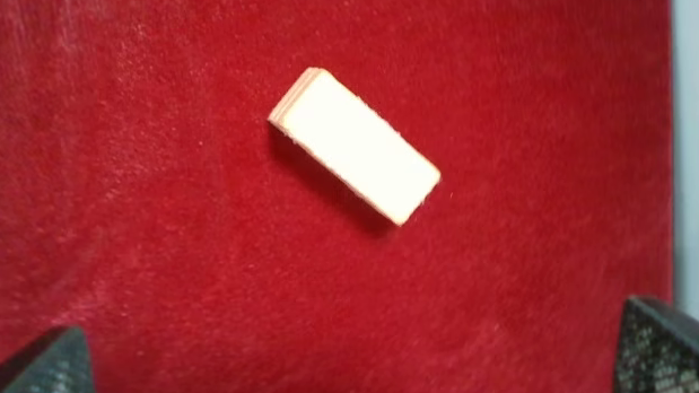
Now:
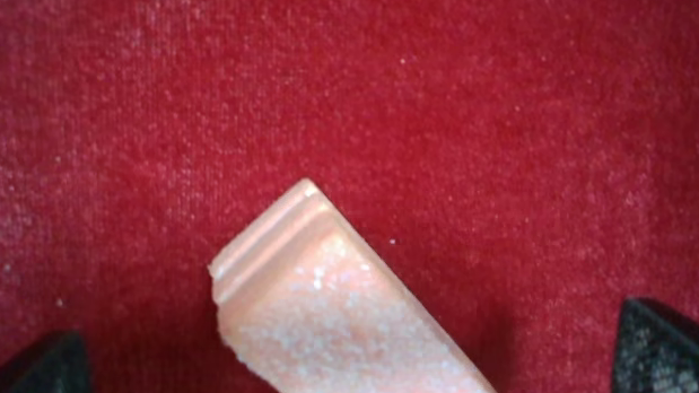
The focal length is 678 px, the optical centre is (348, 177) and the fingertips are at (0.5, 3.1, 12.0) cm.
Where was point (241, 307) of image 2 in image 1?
[283, 114]
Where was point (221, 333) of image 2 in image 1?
[277, 127]
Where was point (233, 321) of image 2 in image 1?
[281, 121]
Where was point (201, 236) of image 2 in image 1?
[262, 105]
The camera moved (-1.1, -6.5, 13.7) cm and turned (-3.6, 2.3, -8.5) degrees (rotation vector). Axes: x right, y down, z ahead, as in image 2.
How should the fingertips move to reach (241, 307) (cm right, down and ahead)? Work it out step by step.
Same point in image 1: (283, 114)
Lens distortion: small
With the camera's turn undone = (283, 114) rotated by (3.6, -2.3, 8.5) degrees = (268, 59)
Disparity in y = 59 - 307 = -248 px
Pixels from centre = 59 - 177 = -118 px
Depth = (focal length × move down - pixels from centre × move ahead) / disparity = (678 × (-6.5) - (-118) × 13.7) / (-248) = (-4407 - (-1616.6)) / (-248) = -2790.4 / (-248) = 11.3 cm
Right of the camera = (x - centre x) × depth / focal length = (241 - 348) × 11.3 / 678 = -1.8 cm
Down from the camera = (y - centre y) × depth / focal length = (307 - 177) × 11.3 / 678 = 2.2 cm
Offset = (right, down, depth) - fingertips = (-1.8, 2.2, 11.3) - (0.5, 3.1, 12.0) = (-2.3, -0.9, -0.7) cm
Is that point where the fingertips would close? maybe
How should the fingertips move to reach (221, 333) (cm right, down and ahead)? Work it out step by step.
Same point in image 1: (277, 127)
Lens distortion: small
With the camera's turn undone = (277, 127) rotated by (3.6, -2.3, 8.5) degrees = (260, 72)
Disparity in y = 72 - 333 = -261 px
Pixels from centre = 72 - 177 = -105 px
Depth = (focal length × move down - pixels from centre × move ahead) / disparity = (678 × (-6.5) - (-105) × 13.7) / (-261) = (-4407 - (-1438.5)) / (-261) = -2968.5 / (-261) = 11.4 cm
Right of the camera = (x - centre x) × depth / focal length = (221 - 348) × 11.4 / 678 = -2.1 cm
Down from the camera = (y - centre y) × depth / focal length = (333 - 177) × 11.4 / 678 = 2.6 cm
Offset = (right, down, depth) - fingertips = (-2.1, 2.6, 11.4) - (0.5, 3.1, 12.0) = (-2.6, -0.5, -0.6) cm
Is that point where the fingertips would close? maybe
